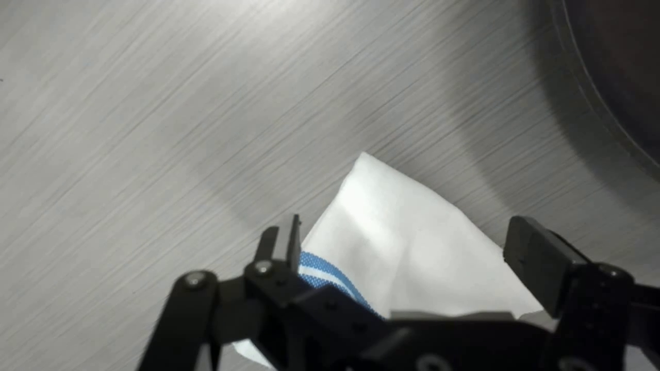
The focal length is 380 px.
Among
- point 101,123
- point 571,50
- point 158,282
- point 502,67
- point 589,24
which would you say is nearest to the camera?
point 571,50

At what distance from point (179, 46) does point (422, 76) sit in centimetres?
14.4

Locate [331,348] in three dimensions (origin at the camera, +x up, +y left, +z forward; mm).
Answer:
(-36, 0, 84)

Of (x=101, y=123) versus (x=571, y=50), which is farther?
(x=101, y=123)

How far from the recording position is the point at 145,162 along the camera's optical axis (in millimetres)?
249

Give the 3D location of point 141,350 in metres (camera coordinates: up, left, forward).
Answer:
(-0.131, 0.151, 0.301)

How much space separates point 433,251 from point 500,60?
0.12m

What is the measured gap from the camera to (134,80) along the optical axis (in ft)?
0.77

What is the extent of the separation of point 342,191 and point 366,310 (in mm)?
138

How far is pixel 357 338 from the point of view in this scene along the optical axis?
8.1cm

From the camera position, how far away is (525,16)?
0.20 metres

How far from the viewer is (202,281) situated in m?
0.10

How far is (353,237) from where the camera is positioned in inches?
8.79

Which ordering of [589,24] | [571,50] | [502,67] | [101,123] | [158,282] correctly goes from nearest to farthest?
[571,50], [589,24], [502,67], [101,123], [158,282]

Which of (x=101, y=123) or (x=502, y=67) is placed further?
(x=101, y=123)

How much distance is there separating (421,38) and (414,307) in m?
0.16

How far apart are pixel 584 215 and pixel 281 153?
0.624 feet

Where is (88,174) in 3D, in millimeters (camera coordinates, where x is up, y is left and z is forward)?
(8, 163, 255)

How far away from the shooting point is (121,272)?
27.8cm

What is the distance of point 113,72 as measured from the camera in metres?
0.23

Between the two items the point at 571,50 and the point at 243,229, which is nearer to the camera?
the point at 571,50

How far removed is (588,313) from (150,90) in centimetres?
24.2

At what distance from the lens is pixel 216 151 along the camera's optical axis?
0.794 ft
